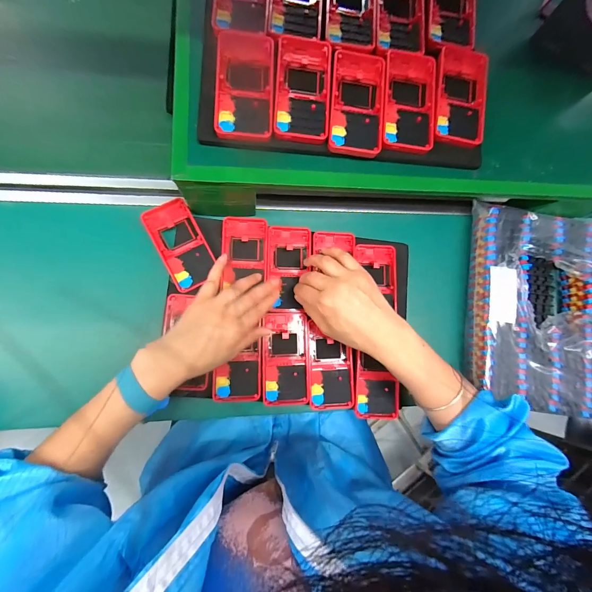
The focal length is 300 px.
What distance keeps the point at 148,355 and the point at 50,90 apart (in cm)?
204.0

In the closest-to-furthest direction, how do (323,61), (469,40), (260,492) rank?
1. (260,492)
2. (323,61)
3. (469,40)

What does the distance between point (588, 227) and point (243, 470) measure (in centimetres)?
61.9

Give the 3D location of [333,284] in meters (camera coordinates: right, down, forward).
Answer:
(0.044, -0.013, 0.341)

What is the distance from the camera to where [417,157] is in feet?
1.206

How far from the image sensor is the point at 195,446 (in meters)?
0.439

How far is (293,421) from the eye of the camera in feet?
1.556

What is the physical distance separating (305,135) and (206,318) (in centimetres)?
23.8

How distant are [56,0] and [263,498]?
2.054 m

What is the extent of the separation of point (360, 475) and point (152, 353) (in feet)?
1.014

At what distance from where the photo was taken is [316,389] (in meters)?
0.406

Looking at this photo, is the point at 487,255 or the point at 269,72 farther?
the point at 487,255

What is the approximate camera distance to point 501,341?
0.424m

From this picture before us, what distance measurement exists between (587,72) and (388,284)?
1.275 feet

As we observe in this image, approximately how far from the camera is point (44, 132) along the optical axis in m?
1.646

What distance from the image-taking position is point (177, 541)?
0.203 m

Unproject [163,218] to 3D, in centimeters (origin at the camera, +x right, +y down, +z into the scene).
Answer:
(-18.6, -10.8, 41.6)

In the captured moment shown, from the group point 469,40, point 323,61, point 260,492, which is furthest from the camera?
point 469,40

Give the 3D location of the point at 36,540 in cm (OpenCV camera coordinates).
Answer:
(-19.4, 18.3, 22.2)

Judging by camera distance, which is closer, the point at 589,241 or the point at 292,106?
the point at 292,106

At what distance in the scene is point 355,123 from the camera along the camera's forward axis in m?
0.349

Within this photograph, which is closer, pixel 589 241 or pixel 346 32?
pixel 346 32

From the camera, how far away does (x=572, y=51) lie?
39.3cm
